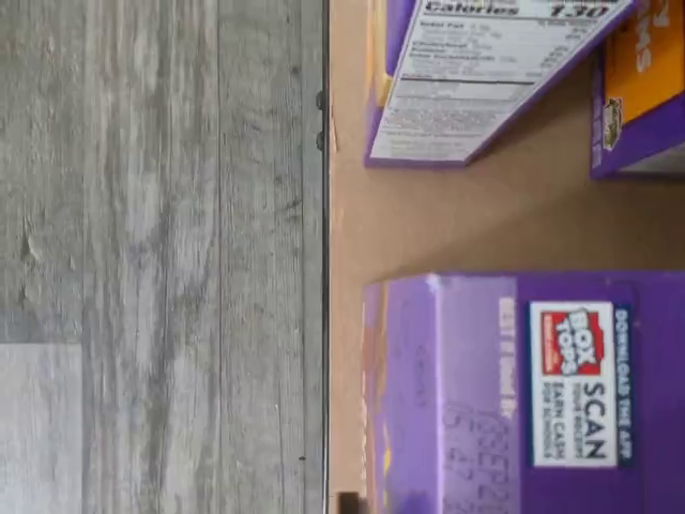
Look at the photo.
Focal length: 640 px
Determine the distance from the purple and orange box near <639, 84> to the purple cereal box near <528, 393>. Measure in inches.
7.8
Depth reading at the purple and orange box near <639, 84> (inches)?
9.9
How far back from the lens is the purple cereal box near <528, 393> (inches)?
3.9
